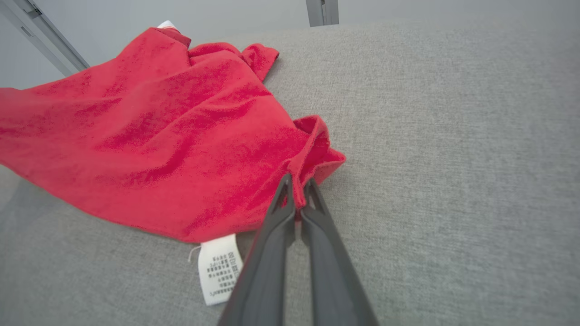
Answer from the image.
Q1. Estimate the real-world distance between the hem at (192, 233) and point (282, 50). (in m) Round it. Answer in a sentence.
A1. Taking depth into account, the hem at (192, 233) and point (282, 50) are 0.23 metres apart.

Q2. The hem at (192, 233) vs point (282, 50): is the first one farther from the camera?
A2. Nope

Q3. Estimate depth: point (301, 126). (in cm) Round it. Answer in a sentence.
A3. Point (301, 126) has a depth from the camera of 14 centimetres.

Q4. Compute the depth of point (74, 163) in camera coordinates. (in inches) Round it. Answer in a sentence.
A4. In this image, the depth of point (74, 163) is roughly 7 inches.

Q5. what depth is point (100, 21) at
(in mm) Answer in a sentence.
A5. Along the camera's viewing axis, point (100, 21) is 743 millimetres out.

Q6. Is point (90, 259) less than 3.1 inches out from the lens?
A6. Nope

